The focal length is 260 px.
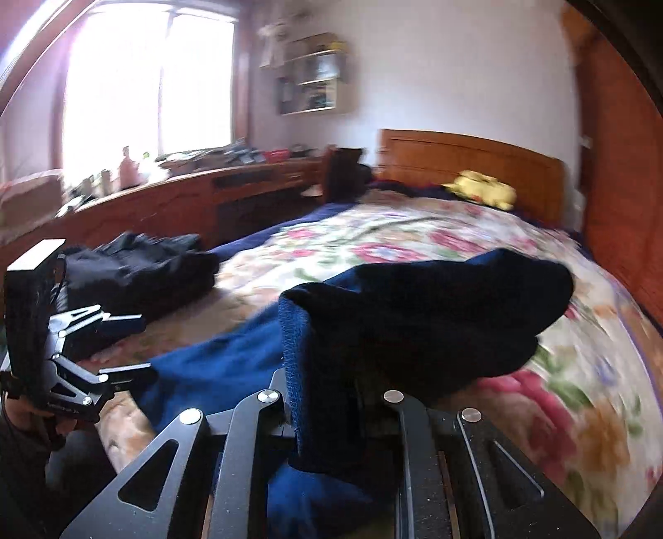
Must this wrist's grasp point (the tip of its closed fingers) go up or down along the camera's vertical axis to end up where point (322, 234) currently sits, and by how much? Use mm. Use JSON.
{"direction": "up", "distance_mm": 189}

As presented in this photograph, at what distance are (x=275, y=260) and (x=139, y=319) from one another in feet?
1.50

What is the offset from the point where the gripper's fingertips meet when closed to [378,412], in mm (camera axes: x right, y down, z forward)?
(16, 8, -51)

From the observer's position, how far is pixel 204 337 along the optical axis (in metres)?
0.34

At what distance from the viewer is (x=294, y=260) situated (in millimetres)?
609

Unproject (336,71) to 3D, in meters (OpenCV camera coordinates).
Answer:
(0.062, -1.676, 1.519)

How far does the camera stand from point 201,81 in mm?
1228

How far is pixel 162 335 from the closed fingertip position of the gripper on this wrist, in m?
0.33

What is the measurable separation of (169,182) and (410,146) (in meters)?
1.60

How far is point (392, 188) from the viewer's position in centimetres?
159.5

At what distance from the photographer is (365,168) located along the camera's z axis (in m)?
1.77

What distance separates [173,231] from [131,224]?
0.761ft

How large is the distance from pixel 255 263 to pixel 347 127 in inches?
72.30

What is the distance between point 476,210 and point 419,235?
29.31 inches

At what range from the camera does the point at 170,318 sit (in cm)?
36.8

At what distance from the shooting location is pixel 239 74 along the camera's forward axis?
4.659 feet

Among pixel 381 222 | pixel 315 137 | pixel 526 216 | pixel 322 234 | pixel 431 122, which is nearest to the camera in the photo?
pixel 322 234

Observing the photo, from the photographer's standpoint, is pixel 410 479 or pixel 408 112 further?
pixel 408 112

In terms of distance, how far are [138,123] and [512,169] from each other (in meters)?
2.47

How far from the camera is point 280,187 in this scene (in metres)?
1.63

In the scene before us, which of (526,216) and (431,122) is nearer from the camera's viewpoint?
(526,216)

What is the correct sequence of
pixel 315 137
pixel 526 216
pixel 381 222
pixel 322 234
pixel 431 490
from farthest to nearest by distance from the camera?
1. pixel 315 137
2. pixel 526 216
3. pixel 381 222
4. pixel 322 234
5. pixel 431 490

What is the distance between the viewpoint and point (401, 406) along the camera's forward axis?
0.246 feet

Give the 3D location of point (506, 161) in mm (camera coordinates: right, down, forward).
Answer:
(1240, -839, 1317)

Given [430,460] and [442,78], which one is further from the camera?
[442,78]

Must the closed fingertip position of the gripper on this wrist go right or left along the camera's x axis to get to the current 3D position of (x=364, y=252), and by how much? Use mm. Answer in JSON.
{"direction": "right", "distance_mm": 91}

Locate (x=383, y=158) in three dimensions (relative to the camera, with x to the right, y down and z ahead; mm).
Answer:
(416, -946, 1761)
